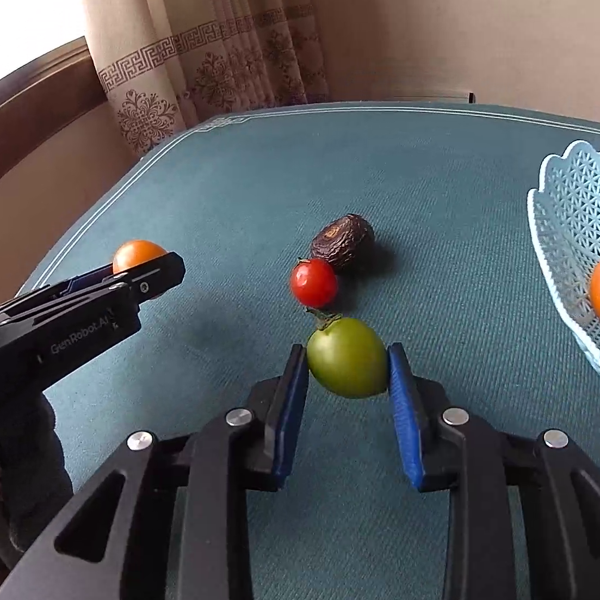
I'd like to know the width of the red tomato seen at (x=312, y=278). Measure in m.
0.026 meters.
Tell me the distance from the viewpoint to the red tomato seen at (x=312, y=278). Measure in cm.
17.9 centimeters.
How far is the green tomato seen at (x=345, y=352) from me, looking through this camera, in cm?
10.7 centimeters.
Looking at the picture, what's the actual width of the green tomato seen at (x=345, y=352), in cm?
2.7 centimeters.
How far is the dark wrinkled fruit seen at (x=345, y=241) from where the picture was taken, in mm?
191 millimeters.
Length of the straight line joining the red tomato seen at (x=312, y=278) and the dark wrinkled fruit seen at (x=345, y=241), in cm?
3.0 centimeters.
